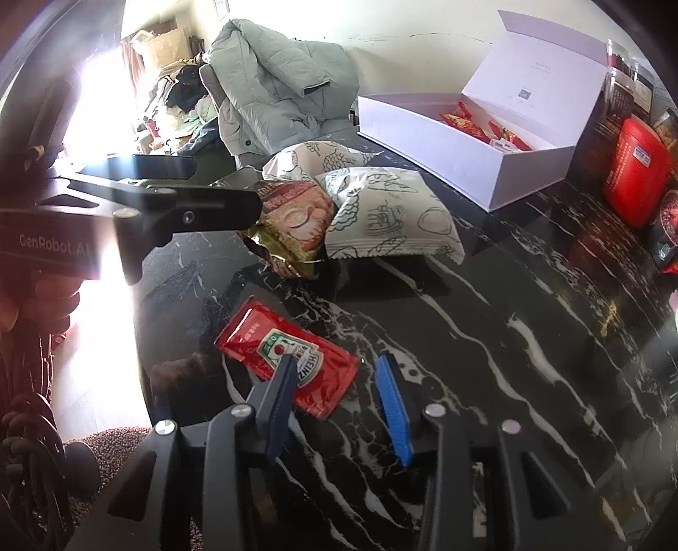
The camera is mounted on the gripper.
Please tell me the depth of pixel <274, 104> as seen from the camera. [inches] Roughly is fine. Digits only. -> 24
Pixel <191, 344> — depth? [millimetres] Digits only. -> 150
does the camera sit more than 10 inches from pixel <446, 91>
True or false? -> True.
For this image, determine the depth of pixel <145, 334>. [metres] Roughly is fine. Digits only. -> 0.16
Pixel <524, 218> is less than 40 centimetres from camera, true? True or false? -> True.
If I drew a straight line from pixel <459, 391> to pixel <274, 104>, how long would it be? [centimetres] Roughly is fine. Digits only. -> 81
